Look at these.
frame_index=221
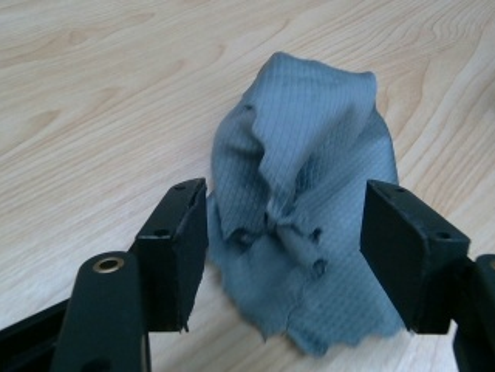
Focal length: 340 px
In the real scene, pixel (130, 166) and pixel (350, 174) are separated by 114 mm, point to point.
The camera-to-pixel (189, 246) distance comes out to 83 mm.
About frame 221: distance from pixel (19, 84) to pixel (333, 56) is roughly 207 mm
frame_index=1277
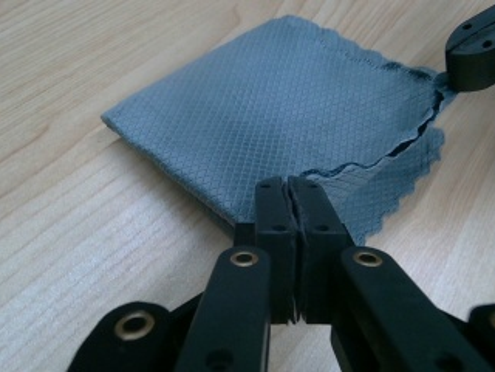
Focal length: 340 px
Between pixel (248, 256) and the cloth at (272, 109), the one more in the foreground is pixel (248, 256).
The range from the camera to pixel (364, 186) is 149 mm.
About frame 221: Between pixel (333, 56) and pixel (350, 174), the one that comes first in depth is pixel (350, 174).
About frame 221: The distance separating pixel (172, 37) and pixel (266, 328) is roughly 201 mm.
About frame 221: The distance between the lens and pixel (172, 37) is 239 mm.
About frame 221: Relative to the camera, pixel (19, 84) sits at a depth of 201 mm.
